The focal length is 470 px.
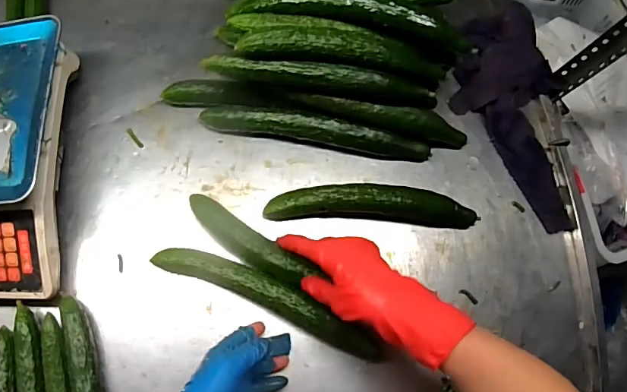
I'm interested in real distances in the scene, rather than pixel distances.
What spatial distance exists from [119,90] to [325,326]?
0.391 meters

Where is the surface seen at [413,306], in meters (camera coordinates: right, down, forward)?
(0.090, 0.095, 0.396)

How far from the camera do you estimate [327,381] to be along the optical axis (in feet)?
1.602

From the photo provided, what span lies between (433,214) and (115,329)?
1.273 feet

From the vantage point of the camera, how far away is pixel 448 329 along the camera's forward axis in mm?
386

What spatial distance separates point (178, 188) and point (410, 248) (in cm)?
28.4

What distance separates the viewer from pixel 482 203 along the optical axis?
578 mm

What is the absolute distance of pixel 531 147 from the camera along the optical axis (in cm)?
60.6

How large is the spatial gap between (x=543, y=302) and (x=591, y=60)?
338 mm

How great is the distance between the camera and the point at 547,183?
59.7 cm

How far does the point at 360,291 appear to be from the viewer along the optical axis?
1.348ft

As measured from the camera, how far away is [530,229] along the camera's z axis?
581 mm

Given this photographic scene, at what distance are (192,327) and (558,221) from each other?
1.636 ft

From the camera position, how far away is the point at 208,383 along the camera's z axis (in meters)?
0.364

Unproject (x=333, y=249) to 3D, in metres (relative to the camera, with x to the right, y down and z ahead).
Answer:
(0.020, 0.052, 0.452)

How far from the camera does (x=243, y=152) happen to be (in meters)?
0.553

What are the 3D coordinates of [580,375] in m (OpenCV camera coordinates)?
(0.377, 0.226, 0.525)

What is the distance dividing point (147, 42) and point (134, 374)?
0.436 m
